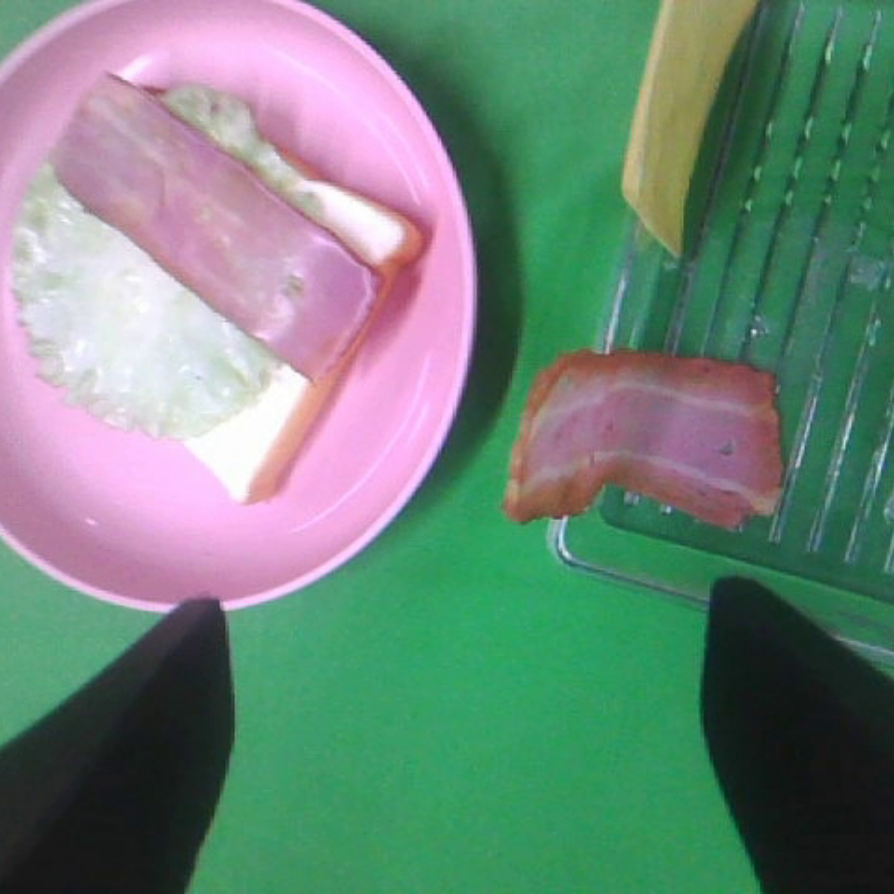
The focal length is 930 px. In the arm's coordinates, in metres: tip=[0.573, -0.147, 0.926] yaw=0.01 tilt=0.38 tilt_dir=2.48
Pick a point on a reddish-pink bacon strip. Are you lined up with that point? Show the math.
Reddish-pink bacon strip: pixel (673, 429)
Where the gripper would land: (594, 466)
Gap right in the image ≈ 0.019 m
Gap up in the image ≈ 0.006 m
Image right, in the arm's axes = (cos(yaw), sin(yaw)) = (cos(0.01), sin(0.01)) = (1.000, 0.010)
Image up, in the arm's axes = (-sin(yaw), cos(yaw)) = (-0.010, 1.000)
Move = gap right · image right + gap up · image up = 0.019 · (1.000, 0.010) + 0.006 · (-0.010, 1.000) = (0.019, 0.006) m
New position = tip + move = (0.573, -0.147) + (0.019, 0.006) = (0.592, -0.141) m
Length of the move = √(0.019² + 0.006²) = 0.01992 m
Lined up (within 0.02 m)? 0.01992 < 0.02, so yes
